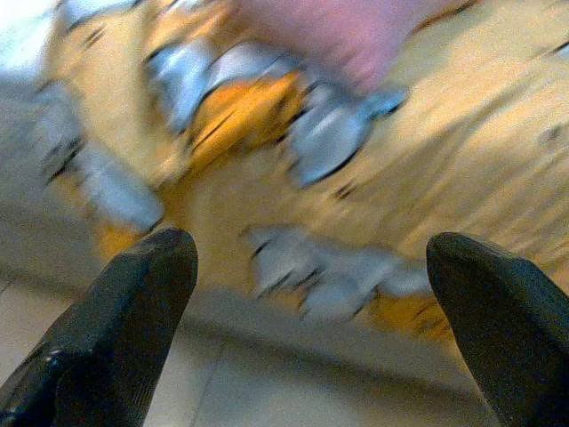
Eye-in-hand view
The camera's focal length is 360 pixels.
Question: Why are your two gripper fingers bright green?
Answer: They aren't green; they're black.

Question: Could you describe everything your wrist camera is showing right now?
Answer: A blurry view shows tan-yellow fabric with blue-grey and orange patterns spread over what looks like the edge of a bed or couch, with something pink lying at the top. Below it is a greyish band and a pale tiled floor. Two dark gripper fingers reach in from the bottom corners.

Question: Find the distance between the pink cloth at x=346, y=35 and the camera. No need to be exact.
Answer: Roughly 29 cm.

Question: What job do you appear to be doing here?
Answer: Possibly handling or tidying bedding; it's unclear.

